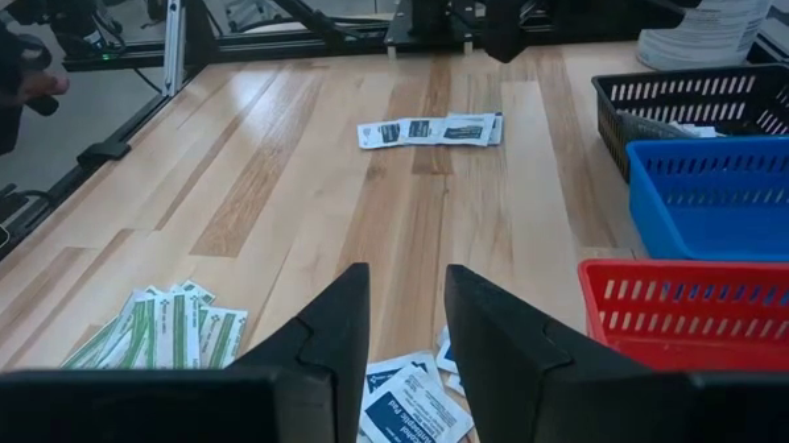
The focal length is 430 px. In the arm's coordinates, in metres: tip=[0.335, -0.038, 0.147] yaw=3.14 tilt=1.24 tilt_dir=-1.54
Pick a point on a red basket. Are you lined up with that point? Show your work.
Red basket: at (690, 315)
Where the gripper would land, going straight down: below the picture
Error right in the picture ≈ 0.156 m
Error up in the picture ≈ 0.070 m
Picture right, in the arm's axes = (cos(yaw), sin(yaw)) = (cos(3.14), sin(3.14)) = (-1.000, 0.002)
Picture up, in the arm's axes = (-sin(yaw), cos(yaw)) = (-0.002, -1.000)
Move = error right × picture right + error up × picture up = 0.156 × (-1.000, 0.002) + 0.070 × (-0.002, -1.000) = (-0.156, -0.070) m
New position = tip + move = (0.335, -0.038) + (-0.156, -0.070) = (0.179, -0.108) m
Distance to move = √((-0.156)² + (-0.070)²) = 0.171 m
Lined up (within 0.02 m)? 0.171 ≥ 0.02, so no
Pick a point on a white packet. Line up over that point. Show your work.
White packet: at (380, 135)
Where the gripper would land, going straight down: below the picture
Error right in the picture ≈ -0.013 m
Error up in the picture ≈ 0.332 m
Picture right, in the arm's axes = (cos(yaw), sin(yaw)) = (cos(3.14), sin(3.14)) = (-1.000, 0.002)
Picture up, in the arm's axes = (-sin(yaw), cos(yaw)) = (-0.002, -1.000)
Move = error right × picture right + error up × picture up = -0.013 × (-1.000, 0.002) + 0.332 × (-0.002, -1.000) = (0.012, -0.332) m
New position = tip + move = (0.335, -0.038) + (0.012, -0.332) = (0.347, -0.370) m
Distance to move = √(0.012² + (-0.332)²) = 0.332 m
Lined up to begin with (within 0.02 m)? 0.332 ≥ 0.02, so no
